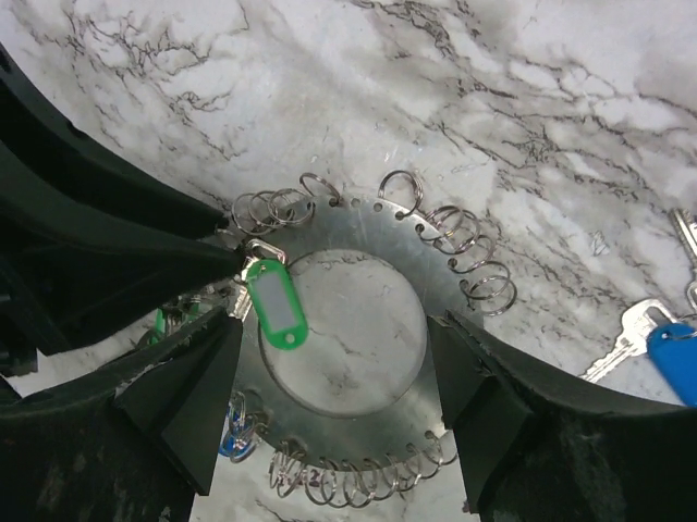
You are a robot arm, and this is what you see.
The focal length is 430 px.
Does the green tag at <269, 285> have a width larger than 1.2cm?
yes
What is the direct line distance between the blue key at <671, 348> and the green tag at <269, 285>? Give it in cm. No need to be exact.
around 19cm
The green tag at <269, 285>: how long? Give it in cm. No need to be exact.
around 5cm
